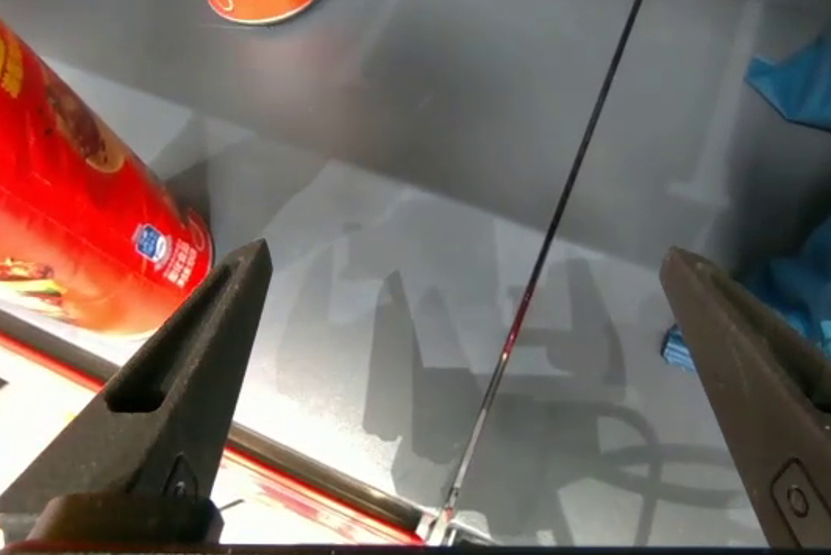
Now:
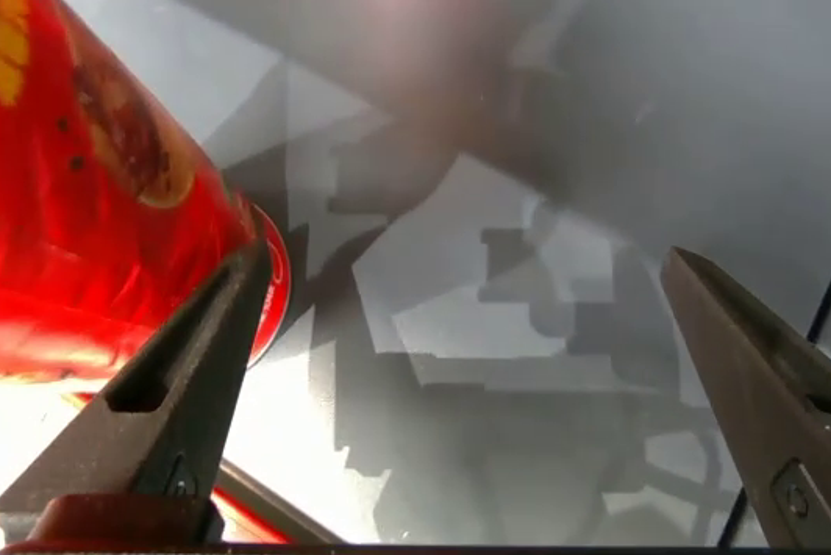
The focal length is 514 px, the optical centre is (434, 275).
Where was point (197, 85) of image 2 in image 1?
[135, 135]
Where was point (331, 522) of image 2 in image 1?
[249, 417]
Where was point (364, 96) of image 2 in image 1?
[254, 126]
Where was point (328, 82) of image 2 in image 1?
[228, 120]
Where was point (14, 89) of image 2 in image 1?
[17, 90]
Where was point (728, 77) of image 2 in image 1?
[504, 79]
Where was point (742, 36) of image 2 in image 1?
[512, 52]
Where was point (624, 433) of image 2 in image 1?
[446, 319]
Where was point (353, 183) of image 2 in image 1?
[250, 185]
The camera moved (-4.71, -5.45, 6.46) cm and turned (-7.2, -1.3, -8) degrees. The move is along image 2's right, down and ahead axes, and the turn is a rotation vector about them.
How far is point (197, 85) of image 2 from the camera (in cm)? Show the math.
Match in image 1: (135, 135)
Lens distortion: small
With the camera's turn undone = (135, 135) rotated by (7.2, 1.3, 8) degrees = (164, 23)
Disparity in y = 23 − 85 = -62 px
Pixels from centre = 23 − 275 = -252 px
Depth = (focal length × move down − pixels from centre × move ahead) ÷ disparity = (514 × (-5.45) − (-252) × 6.46) ÷ (-62) = (-2801.3 − (-1627.92)) ÷ (-62) = -1173.38 ÷ (-62) = 18.9 cm
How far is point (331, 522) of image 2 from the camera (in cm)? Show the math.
Match in image 1: (249, 417)
Lens distortion: small
With the camera's turn undone = (249, 417) rotated by (7.2, 1.3, 8) degrees = (253, 324)
Disparity in y = 324 − 522 = -198 px
Pixels from centre = 324 − 275 = 49 px
Depth = (focal length × move down − pixels from centre × move ahead) ÷ disparity = (514 × (-5.45) − 49 × 6.46) ÷ (-198) = (-2801.3 − 316.54) ÷ (-198) = -3117.84 ÷ (-198) = 15.7 cm
